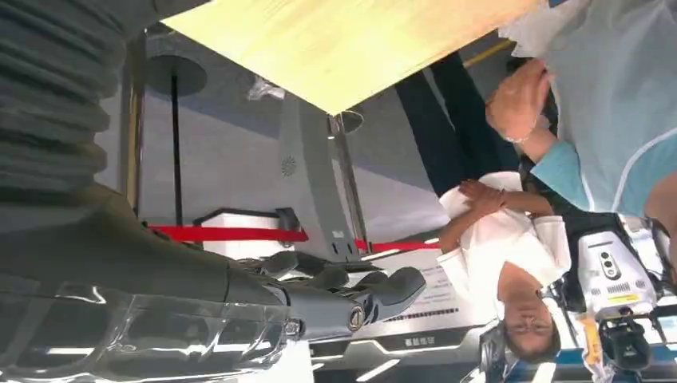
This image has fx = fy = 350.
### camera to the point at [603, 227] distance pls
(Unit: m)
1.7 meters

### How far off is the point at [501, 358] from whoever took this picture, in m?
5.7 meters

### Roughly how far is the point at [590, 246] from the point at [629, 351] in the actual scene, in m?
0.6 meters

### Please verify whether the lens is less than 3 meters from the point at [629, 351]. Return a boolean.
true

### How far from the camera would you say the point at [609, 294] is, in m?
1.7 meters

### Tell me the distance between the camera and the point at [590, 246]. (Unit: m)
1.7 meters

